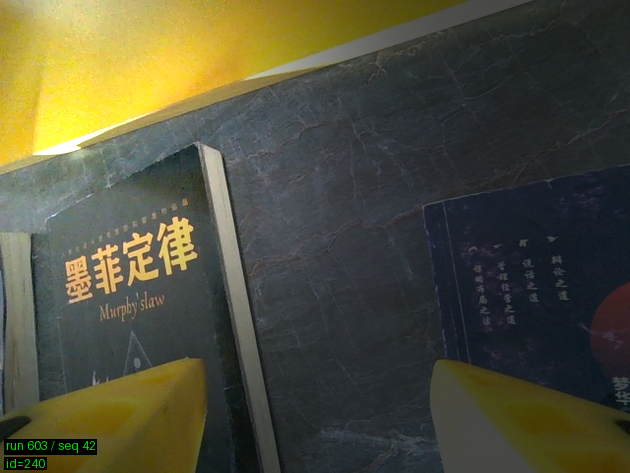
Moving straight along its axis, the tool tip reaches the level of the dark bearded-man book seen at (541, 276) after 4 centimeters.
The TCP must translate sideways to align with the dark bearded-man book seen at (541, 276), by 7 centimeters right.
